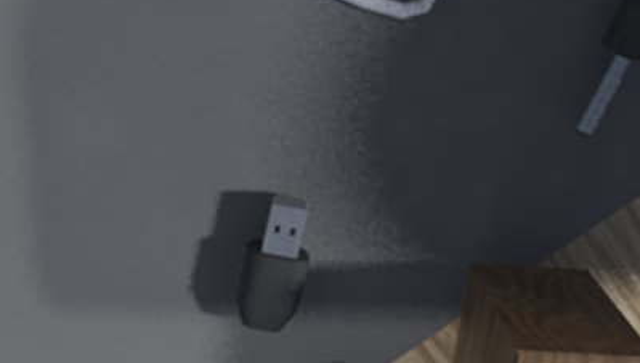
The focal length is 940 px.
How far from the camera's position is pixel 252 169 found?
21.2cm

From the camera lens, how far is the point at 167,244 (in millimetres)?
216

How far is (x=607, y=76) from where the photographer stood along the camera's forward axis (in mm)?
204

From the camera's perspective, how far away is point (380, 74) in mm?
207

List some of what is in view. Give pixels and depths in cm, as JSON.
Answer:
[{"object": "plug", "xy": [275, 269], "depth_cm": 20.9}]

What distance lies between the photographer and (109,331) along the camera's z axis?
22.3 cm

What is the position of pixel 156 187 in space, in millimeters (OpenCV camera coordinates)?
(-37, 1, 212)

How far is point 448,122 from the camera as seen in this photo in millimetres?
212

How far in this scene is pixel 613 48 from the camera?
7.87 inches

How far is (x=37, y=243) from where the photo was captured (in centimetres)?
21.4

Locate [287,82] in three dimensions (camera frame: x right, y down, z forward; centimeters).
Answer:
(-0.7, -2.1, 20.6)
